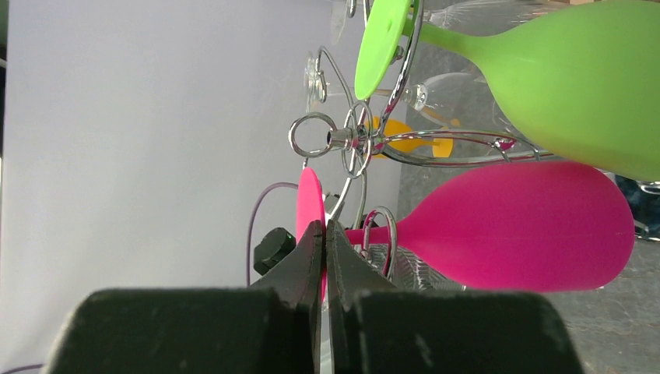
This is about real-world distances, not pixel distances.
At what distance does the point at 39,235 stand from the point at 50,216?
0.157 feet

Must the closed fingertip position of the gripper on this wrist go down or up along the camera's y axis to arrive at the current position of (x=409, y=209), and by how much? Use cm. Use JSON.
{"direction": "down", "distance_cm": 3.4}

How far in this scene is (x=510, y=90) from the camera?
0.162m

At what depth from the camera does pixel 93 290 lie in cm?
79.4

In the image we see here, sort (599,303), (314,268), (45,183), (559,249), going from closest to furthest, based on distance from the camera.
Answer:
(314,268)
(559,249)
(599,303)
(45,183)

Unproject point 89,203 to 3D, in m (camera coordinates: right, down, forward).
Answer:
(-0.560, 0.036, 0.782)

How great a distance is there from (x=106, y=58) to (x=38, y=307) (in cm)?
59.5

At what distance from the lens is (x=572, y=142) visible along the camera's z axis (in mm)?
154

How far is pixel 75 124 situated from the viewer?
0.765 meters

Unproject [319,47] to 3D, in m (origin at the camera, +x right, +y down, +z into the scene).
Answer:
(-0.024, -0.374, 0.890)

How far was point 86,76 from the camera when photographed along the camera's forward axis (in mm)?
764

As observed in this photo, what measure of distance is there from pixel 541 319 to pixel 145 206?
0.908 metres

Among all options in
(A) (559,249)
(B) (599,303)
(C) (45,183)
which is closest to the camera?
(A) (559,249)

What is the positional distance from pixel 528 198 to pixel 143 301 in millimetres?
159

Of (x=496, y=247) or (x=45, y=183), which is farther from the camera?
(x=45, y=183)

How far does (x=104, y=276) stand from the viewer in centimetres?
79.8

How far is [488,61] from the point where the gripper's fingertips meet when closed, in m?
0.113

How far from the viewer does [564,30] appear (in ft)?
0.484

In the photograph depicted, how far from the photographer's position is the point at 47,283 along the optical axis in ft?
2.529

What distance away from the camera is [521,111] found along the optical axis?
0.163m

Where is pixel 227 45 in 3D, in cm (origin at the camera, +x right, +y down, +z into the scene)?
(-25.1, -35.6, 83.4)

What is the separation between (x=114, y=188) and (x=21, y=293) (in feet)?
1.011

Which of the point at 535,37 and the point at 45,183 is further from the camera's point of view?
the point at 45,183

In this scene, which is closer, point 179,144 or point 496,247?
point 496,247

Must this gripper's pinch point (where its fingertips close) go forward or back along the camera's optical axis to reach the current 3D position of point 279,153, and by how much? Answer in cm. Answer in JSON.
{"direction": "forward", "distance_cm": 73.2}

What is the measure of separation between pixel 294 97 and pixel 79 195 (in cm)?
56.3

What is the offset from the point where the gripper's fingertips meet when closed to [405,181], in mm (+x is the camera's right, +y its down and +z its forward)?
(198, -35, 713)
